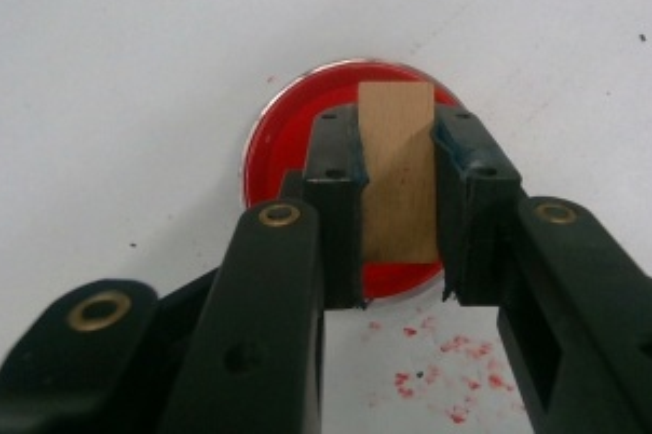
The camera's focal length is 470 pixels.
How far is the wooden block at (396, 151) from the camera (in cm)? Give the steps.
Actual size: about 3.9 cm
Edge pixels: (395, 82), (400, 259)
Size in pixels = sqrt((400 - 395)^2 + (259 - 82)^2) = 177 px
Depth = focal length * actual size / size in pixels = 470 * 3.9 / 177 = 10.4 cm
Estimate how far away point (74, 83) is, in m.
0.174
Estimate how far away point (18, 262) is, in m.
0.164
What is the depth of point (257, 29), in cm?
17.4
